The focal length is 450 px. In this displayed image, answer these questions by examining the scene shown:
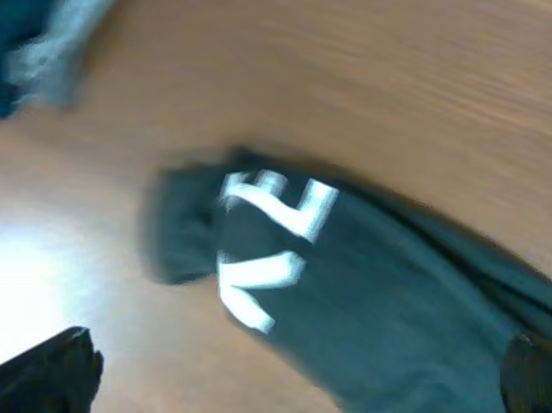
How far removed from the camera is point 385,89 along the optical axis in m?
0.365

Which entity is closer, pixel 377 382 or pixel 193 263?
pixel 377 382

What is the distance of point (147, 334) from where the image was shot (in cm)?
40.6

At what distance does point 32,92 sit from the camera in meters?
0.416

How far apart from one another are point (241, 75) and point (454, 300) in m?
0.257

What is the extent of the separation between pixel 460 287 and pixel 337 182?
124 mm

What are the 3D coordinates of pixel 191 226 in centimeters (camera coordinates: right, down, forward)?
(-6.8, 1.6, 36.4)

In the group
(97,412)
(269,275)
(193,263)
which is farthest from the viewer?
(97,412)

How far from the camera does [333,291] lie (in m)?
0.339

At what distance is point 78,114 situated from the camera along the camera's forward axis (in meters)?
0.433

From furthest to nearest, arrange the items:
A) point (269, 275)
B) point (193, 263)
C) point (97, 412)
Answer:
point (97, 412) → point (193, 263) → point (269, 275)

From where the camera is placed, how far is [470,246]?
339mm

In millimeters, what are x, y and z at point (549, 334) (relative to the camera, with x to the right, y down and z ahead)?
(201, 94, 316)

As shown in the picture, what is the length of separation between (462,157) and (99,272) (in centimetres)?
33.5

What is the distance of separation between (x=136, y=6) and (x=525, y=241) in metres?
0.403

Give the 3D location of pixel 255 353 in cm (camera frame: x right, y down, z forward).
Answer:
(-1.7, 12.4, 38.2)

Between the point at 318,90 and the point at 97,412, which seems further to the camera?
the point at 97,412

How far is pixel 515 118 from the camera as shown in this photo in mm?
340

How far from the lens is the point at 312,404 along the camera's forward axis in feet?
1.210

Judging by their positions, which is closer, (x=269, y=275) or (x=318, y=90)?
(x=269, y=275)

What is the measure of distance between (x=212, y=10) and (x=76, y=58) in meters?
0.143

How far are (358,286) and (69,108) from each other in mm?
320

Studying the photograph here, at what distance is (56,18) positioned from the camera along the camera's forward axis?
1.310 ft
